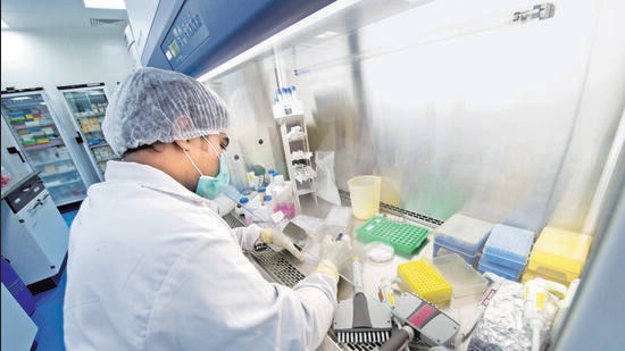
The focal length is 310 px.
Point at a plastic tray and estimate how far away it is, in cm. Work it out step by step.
Position in the image: (393, 234)
Edges: (358, 227), (424, 241)
Span in the image = sqrt((424 - 358)^2 + (241 - 227)^2) = 67 px
Real span: about 17.8 cm
Distance from the camera = focal length * real span / span in the image = 310 * 17.8 / 67 = 82.4 cm
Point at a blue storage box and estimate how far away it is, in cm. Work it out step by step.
Position in the image: (463, 236)
Edges: (434, 237), (490, 232)
Span in the image = sqrt((490 - 434)^2 + (237 - 232)^2) = 56 px
Real span: about 13.0 cm
Distance from the camera = focal length * real span / span in the image = 310 * 13.0 / 56 = 72.0 cm
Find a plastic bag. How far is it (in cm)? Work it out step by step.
Position in the image: (326, 177)
Edges: (322, 151), (331, 202)
Span in the image = sqrt((331 - 322)^2 + (202 - 151)^2) = 52 px
Real span: about 18.3 cm
Distance from the camera = focal length * real span / span in the image = 310 * 18.3 / 52 = 109.1 cm
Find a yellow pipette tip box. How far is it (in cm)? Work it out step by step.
Position in the image: (560, 250)
Edges: (532, 249), (588, 250)
Span in the image = sqrt((588 - 532)^2 + (250 - 249)^2) = 56 px
Real span: about 10.9 cm
Distance from the camera = focal length * real span / span in the image = 310 * 10.9 / 56 = 60.3 cm
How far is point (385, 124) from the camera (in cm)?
92.2
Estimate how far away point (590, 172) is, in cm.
61.4
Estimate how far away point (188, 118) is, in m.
0.674
